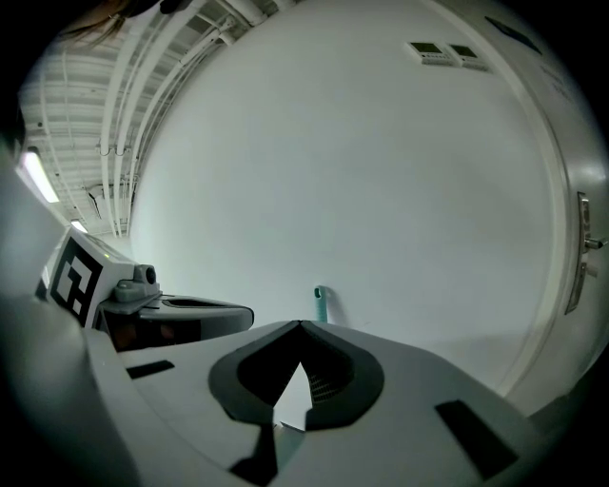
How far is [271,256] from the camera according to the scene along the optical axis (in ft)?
1.080

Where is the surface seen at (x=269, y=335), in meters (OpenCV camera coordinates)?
(-0.021, 0.055, 0.077)

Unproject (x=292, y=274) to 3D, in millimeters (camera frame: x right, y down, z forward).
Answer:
(-26, 66, 312)

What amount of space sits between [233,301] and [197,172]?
475 mm

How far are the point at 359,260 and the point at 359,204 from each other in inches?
3.90

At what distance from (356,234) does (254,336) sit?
0.221 meters

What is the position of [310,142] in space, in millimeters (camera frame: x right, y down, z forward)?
(13, -203, 250)

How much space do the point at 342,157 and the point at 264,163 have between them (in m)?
0.179

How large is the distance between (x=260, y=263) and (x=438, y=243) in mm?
370

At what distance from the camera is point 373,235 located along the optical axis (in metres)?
0.232

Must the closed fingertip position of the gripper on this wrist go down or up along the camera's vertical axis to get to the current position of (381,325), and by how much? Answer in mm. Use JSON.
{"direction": "down", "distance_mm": 109}

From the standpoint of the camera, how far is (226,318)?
0.362ft

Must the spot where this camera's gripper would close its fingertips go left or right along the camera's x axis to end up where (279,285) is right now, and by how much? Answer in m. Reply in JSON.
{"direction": "left", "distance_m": 0.052}

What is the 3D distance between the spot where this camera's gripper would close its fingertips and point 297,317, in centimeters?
24.9

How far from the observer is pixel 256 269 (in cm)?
35.5

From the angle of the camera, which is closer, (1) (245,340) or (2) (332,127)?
(1) (245,340)

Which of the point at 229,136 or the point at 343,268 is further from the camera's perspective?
the point at 229,136

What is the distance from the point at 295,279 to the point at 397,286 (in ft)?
0.668

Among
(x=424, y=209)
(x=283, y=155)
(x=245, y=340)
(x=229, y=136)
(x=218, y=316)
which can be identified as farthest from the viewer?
(x=229, y=136)

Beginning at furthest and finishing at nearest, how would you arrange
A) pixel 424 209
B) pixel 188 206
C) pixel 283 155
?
pixel 188 206
pixel 283 155
pixel 424 209

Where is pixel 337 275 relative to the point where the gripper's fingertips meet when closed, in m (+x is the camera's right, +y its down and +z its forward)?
(0.071, 0.007, 0.163)

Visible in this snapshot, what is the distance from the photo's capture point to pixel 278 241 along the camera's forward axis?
31.5 centimetres

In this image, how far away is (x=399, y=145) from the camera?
18.7 cm

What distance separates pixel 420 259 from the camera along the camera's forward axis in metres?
0.202

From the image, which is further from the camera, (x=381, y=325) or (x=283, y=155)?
(x=283, y=155)

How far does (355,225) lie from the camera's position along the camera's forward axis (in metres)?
0.243

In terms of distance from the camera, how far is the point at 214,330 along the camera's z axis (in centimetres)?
9.8
